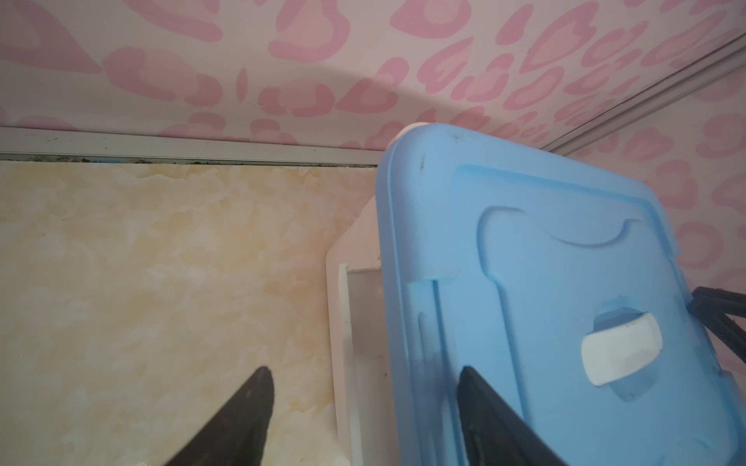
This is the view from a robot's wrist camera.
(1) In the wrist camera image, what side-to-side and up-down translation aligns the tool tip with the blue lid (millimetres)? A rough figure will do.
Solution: right by 91; up by 17
